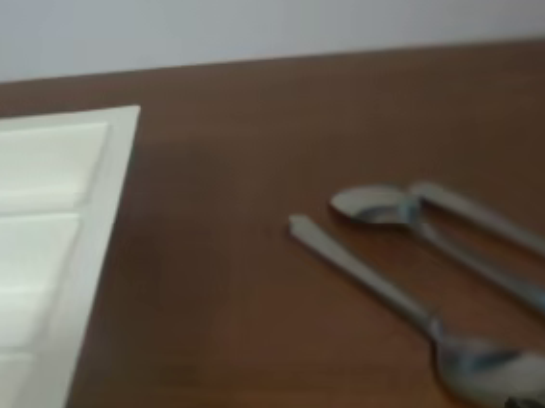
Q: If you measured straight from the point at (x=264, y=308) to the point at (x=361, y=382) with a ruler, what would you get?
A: 66 millimetres
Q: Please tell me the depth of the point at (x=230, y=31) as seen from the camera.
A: 593 millimetres
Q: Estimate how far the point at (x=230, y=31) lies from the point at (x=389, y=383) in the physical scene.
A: 397 millimetres
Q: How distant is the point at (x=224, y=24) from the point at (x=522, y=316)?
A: 385 millimetres
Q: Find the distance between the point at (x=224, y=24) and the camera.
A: 589 millimetres
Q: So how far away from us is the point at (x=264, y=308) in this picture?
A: 340 millimetres
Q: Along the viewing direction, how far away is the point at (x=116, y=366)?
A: 310 millimetres
